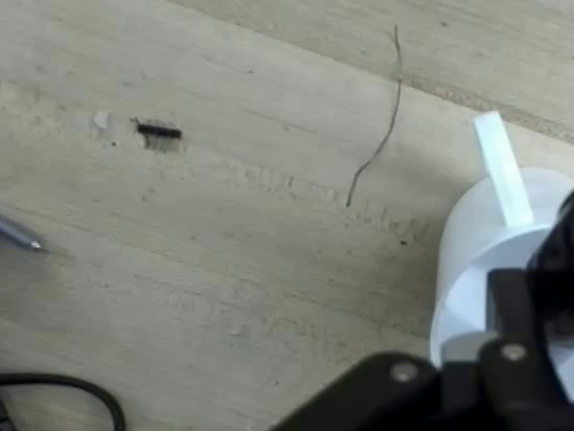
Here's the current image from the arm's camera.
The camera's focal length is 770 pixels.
Distance of the surface at (497,344) from the lens (centimeters)? Reply in plain English.
=> About 12.5 centimeters.
Are the camera and the surface at (239,44) separated by more than 18 centimeters?
=> Yep
Distance of the surface at (89,204) from the lens (centimeters)? Reply in plain English.
=> 30.5 centimeters.
Camera-to-surface at (236,252) range (centimeters)? Reply in plain English.
=> Roughly 30.1 centimeters.
Is the surface at (246,97) at less than 50 centimeters from the camera?
=> Yep
Is the separation between the surface at (307,125) and the camera under 60 centimeters?
=> Yep
